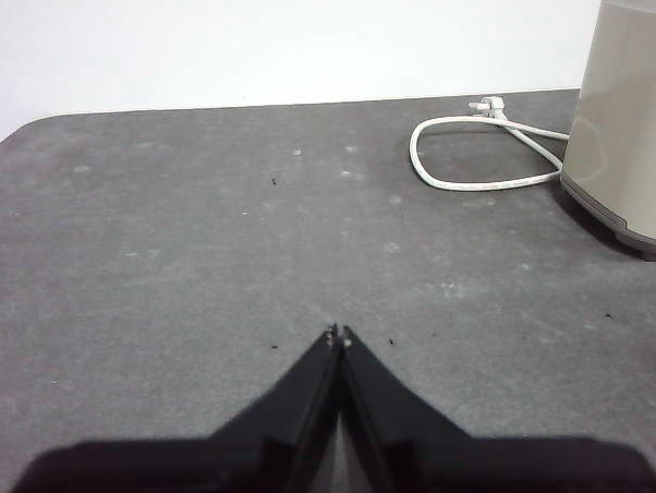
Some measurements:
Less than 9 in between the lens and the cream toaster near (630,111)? no
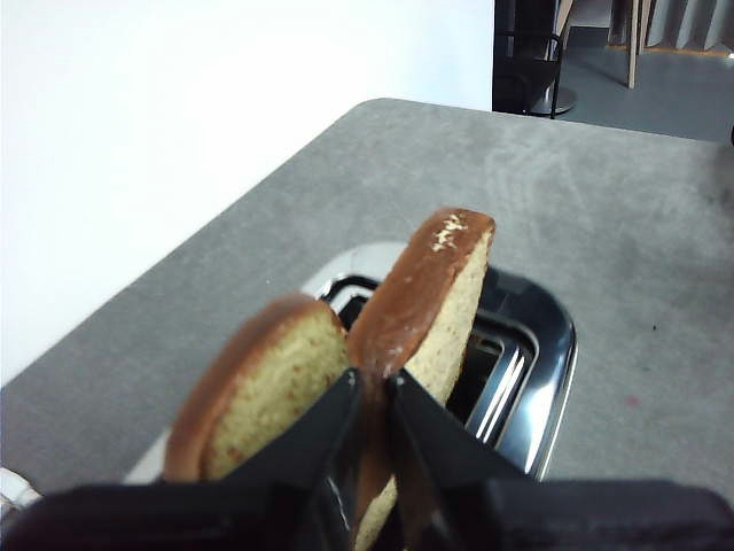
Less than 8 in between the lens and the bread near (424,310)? yes
